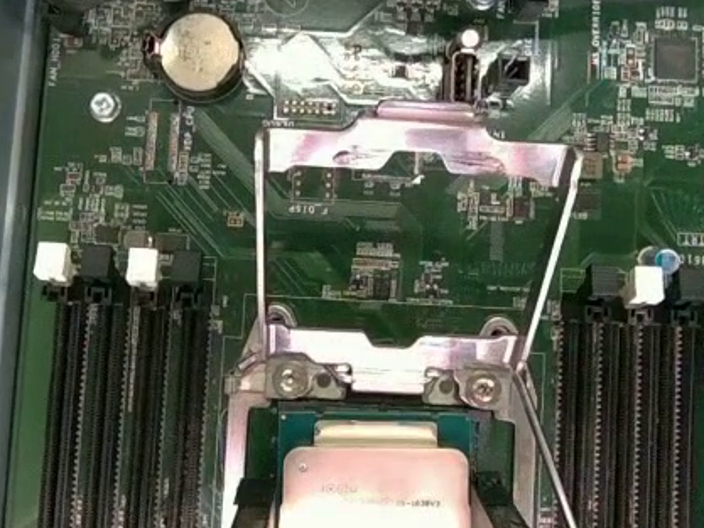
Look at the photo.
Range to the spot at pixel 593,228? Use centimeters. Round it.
Approx. 17 cm
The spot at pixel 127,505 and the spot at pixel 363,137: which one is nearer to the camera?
The spot at pixel 363,137
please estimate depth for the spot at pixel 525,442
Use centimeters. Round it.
Approx. 17 cm
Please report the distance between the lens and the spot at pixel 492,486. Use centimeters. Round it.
Approx. 15 cm
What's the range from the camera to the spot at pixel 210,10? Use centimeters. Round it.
Approx. 16 cm
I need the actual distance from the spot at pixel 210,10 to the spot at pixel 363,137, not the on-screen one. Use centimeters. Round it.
Approx. 7 cm
